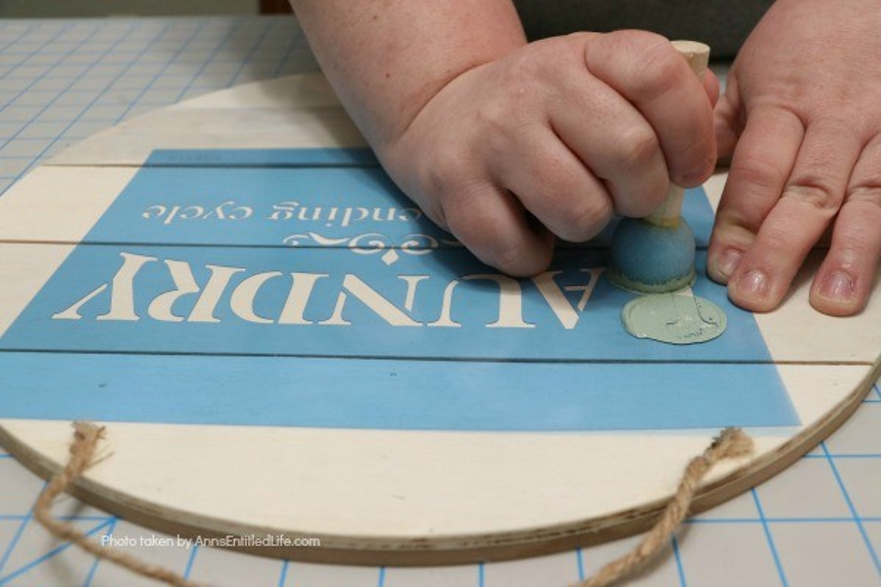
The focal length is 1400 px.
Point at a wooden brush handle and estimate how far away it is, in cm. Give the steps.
Position in the image: (676, 191)
Edges: (665, 225), (695, 41)
Apparent size = sqrt((695 - 665)**2 + (225 - 41)**2) = 186 px
Physical size ~ 6.9 cm
Distance from the camera = focal length * physical size / apparent size = 1400 * 6.9 / 186 = 51.9 cm
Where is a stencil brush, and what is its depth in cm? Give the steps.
Position in the image: (660, 232)
Edges: (645, 291), (698, 44)
Apparent size = sqrt((698 - 645)**2 + (291 - 44)**2) = 253 px
Physical size ~ 9.6 cm
Distance from the camera = focal length * physical size / apparent size = 1400 * 9.6 / 253 = 53.1 cm
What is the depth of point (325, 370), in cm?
49.5
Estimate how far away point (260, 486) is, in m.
0.448
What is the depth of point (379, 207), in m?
0.605
